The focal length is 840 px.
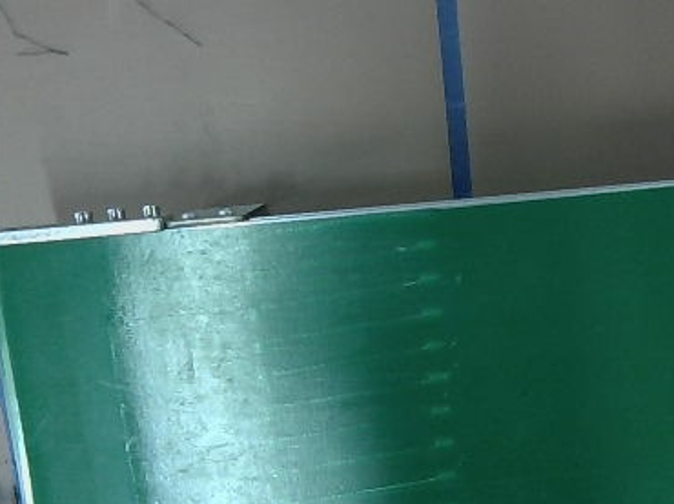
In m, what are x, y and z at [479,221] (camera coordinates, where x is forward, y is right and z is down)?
(0.357, 0.061, -0.013)

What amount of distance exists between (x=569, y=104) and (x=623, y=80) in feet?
0.097

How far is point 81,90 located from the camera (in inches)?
16.93

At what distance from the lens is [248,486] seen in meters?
0.374

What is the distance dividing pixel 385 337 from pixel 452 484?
7.3cm

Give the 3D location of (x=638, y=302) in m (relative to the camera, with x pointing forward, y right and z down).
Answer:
(0.356, 0.131, 0.022)

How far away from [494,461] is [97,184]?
0.237m

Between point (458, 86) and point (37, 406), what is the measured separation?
24.5 cm

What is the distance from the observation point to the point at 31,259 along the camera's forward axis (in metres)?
0.369

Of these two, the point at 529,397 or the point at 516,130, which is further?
the point at 516,130

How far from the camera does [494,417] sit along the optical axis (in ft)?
1.196

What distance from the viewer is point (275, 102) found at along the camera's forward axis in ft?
1.394

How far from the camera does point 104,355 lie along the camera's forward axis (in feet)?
1.222

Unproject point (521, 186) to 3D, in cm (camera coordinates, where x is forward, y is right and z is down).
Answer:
(42.1, 9.3, -3.3)

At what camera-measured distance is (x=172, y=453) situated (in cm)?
37.5

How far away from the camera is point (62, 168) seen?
0.435 meters

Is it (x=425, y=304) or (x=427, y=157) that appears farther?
(x=427, y=157)

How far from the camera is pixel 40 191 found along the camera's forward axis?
437 mm

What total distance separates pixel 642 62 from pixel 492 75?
2.95 inches

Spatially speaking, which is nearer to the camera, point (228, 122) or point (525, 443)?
point (525, 443)

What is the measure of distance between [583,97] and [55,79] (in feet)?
0.852
